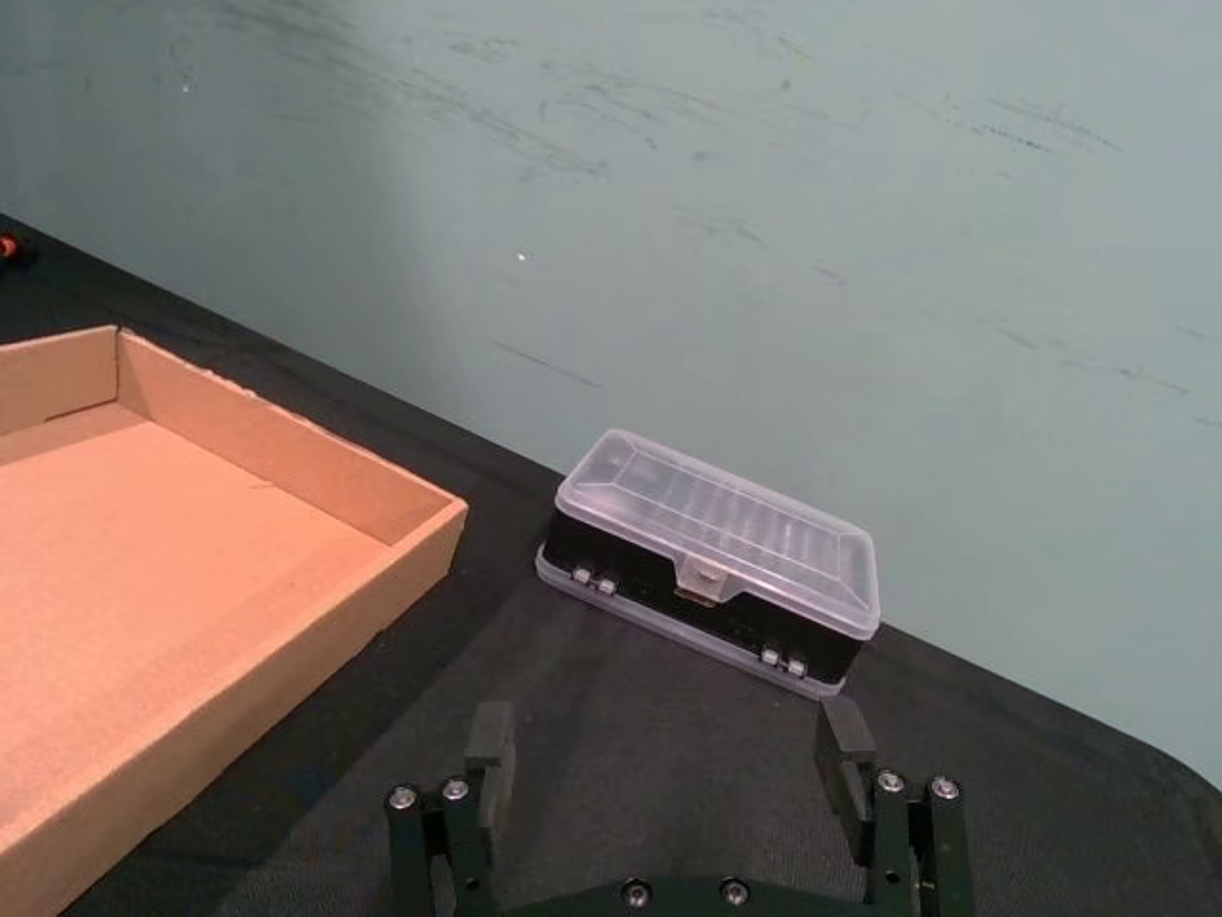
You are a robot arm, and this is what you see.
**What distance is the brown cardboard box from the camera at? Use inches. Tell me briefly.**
The depth at the brown cardboard box is 11.8 in.

